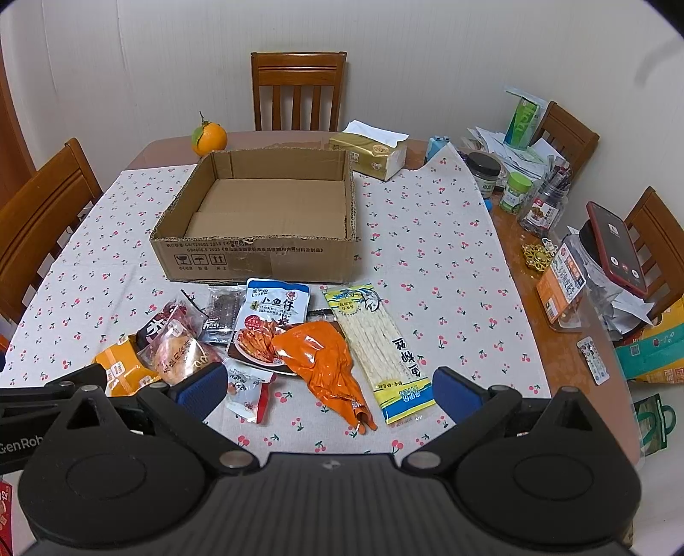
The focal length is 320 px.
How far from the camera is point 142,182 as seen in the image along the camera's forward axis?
0.550m

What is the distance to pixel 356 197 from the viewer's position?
1.754 ft

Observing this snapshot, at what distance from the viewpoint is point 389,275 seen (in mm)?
420

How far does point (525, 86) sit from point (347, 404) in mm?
1546

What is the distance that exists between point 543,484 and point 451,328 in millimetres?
348

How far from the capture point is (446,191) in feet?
1.824

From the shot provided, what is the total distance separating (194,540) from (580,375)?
477 millimetres

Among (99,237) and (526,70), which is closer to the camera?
(99,237)

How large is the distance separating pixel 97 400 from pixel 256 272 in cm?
32.5

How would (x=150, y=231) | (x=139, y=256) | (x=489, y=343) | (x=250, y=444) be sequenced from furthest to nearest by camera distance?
(x=150, y=231), (x=139, y=256), (x=489, y=343), (x=250, y=444)

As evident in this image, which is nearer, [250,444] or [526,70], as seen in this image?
[250,444]

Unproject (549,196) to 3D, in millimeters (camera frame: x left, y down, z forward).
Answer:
(-384, -172, 447)

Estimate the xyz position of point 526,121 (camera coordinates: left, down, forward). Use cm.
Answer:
(-76.1, -67.3, 93.7)

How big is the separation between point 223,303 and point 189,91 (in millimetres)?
1281

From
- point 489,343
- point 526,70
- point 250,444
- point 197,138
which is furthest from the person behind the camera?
point 526,70

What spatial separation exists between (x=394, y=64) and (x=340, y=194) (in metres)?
0.974

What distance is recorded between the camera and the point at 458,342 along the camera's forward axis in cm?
35.9

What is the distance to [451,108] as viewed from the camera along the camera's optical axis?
3.872ft

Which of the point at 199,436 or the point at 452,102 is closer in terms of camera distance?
the point at 199,436

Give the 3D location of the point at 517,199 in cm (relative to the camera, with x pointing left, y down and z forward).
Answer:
(-35.7, -18.1, 51.8)

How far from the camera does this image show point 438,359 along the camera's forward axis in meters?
0.344

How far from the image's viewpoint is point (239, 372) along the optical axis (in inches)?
12.02

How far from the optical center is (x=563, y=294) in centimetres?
34.7
